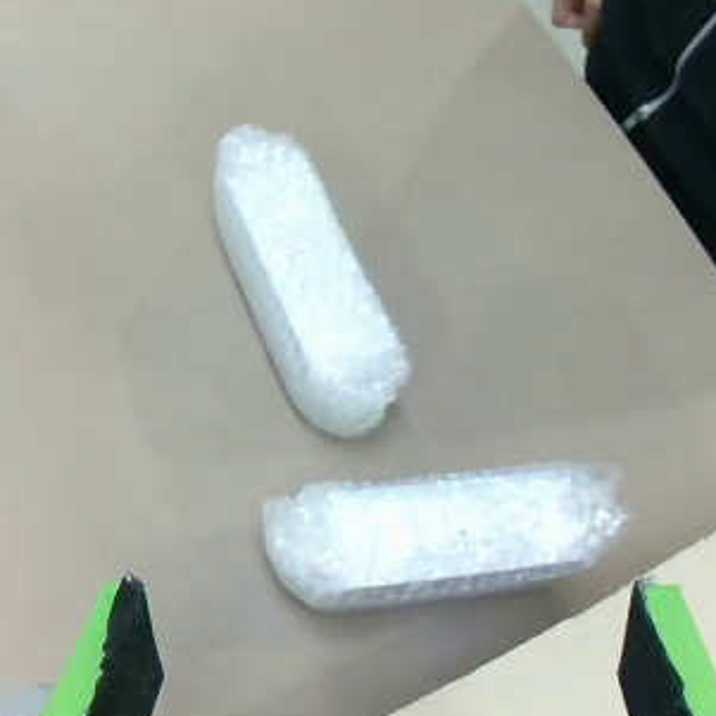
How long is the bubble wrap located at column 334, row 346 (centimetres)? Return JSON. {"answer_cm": 18.0}
